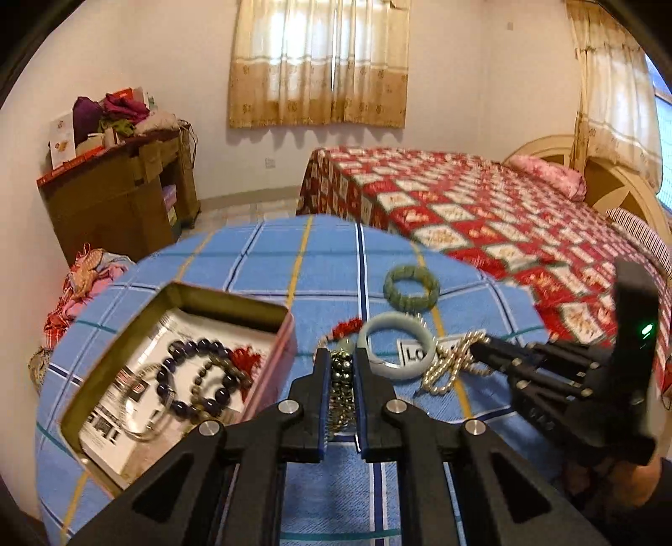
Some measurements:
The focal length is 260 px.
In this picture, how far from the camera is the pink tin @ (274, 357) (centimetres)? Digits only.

17.5

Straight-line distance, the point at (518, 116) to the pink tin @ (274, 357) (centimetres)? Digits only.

277.4

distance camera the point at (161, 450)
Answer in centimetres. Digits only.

13.5

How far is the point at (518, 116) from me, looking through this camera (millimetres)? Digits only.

1568

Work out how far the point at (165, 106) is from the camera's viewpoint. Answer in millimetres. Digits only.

1286

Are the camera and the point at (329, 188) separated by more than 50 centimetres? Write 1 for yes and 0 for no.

1

